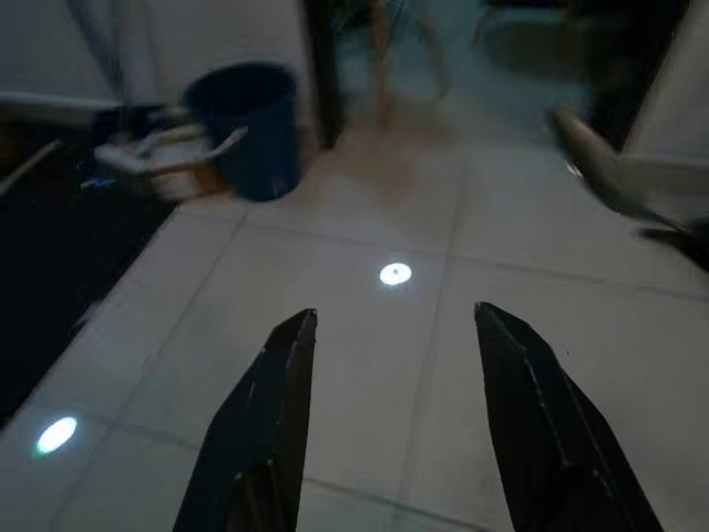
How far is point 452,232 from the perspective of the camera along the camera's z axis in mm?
1145

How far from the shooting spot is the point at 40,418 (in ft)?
2.896

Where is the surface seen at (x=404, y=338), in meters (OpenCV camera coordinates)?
(0.096, 0.160, 0.955)

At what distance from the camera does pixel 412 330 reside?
966 millimetres

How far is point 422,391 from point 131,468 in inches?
21.98

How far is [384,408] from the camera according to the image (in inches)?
34.09

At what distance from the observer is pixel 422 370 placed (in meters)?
0.908

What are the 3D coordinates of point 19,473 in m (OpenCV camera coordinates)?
(-0.625, 0.388, 0.826)

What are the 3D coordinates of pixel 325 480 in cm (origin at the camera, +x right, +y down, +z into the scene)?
(-6.1, 38.4, 79.4)

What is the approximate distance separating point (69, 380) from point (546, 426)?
1088mm

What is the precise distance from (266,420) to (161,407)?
3.058ft

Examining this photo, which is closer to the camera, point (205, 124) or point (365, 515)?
point (365, 515)

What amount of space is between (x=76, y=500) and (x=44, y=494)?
63 millimetres

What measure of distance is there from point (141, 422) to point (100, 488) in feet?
0.401

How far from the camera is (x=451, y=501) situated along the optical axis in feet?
2.512

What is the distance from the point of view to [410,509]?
76.1 centimetres

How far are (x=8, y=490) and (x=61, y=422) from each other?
0.127 m

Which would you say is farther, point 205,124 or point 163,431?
point 205,124

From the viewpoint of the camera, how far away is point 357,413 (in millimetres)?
862

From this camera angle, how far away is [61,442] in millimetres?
855
